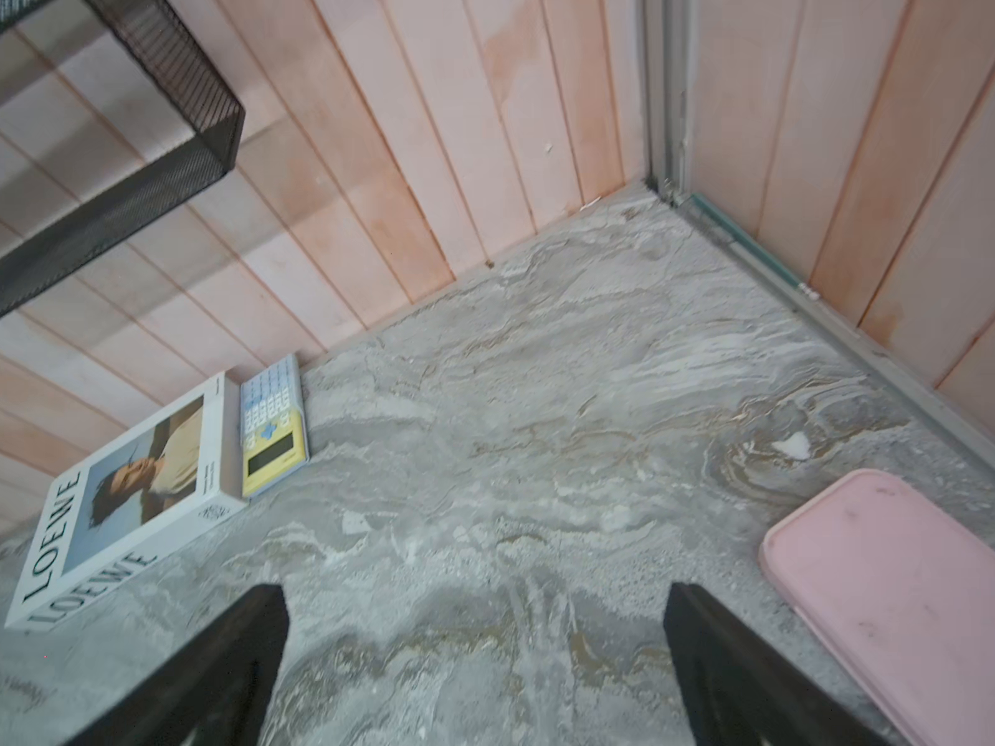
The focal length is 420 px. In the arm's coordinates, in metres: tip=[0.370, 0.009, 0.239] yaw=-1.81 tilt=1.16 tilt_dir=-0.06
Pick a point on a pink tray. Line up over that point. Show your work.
Pink tray: pixel (966, 651)
Where the gripper would land: (621, 676)
Error right in the picture ≈ 0.166 m
Error up in the picture ≈ 0.007 m
Picture right, in the arm's axes = (cos(yaw), sin(yaw)) = (cos(-1.81), sin(-1.81)) = (-0.237, -0.972)
Picture up, in the arm's axes = (-sin(yaw), cos(yaw)) = (0.972, -0.237)
Move = error right × picture right + error up × picture up = 0.166 × (-0.237, -0.972) + 0.007 × (0.972, -0.237) = (-0.033, -0.163) m
Target = tip + move = (0.370, 0.009) + (-0.033, -0.163) = (0.337, -0.154) m
Distance to move = √((-0.033)² + (-0.163)²) = 0.166 m
Lined up already (within 0.02 m)? 0.166 ≥ 0.02, so no
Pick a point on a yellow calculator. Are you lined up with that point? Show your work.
Yellow calculator: pixel (276, 454)
Where the gripper would land: (621, 676)
Error right in the picture ≈ -0.334 m
Error up in the picture ≈ 0.196 m
Picture right, in the arm's axes = (cos(yaw), sin(yaw)) = (cos(-1.81), sin(-1.81)) = (-0.237, -0.972)
Picture up, in the arm's axes = (-sin(yaw), cos(yaw)) = (0.972, -0.237)
Move = error right × picture right + error up × picture up = -0.334 × (-0.237, -0.972) + 0.196 × (0.972, -0.237) = (0.270, 0.278) m
Target = tip + move = (0.370, 0.009) + (0.270, 0.278) = (0.640, 0.287) m
Distance to move = √(0.270² + 0.278²) = 0.388 m
Lined up (within 0.02 m)? 0.388 ≥ 0.02, so no
